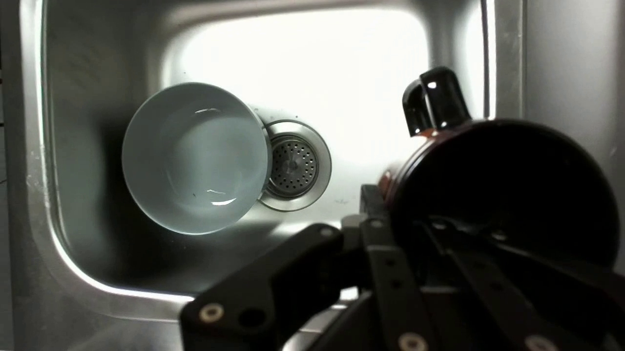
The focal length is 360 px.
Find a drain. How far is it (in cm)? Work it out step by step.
Location: (296, 167)
Edge pixels: (291, 197), (296, 136)
Span in the image = √((296 - 291)² + (197 - 136)²) = 61 px
Physical span ≈ 8.1 cm
Distance = focal length × physical span / span in the image = 360 × 8.1 / 61 = 47.8 cm
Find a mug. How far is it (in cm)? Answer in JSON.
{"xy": [539, 195], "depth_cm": 15.8}
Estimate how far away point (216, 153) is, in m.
0.482
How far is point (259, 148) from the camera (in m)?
0.464
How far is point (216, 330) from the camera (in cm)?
7.9
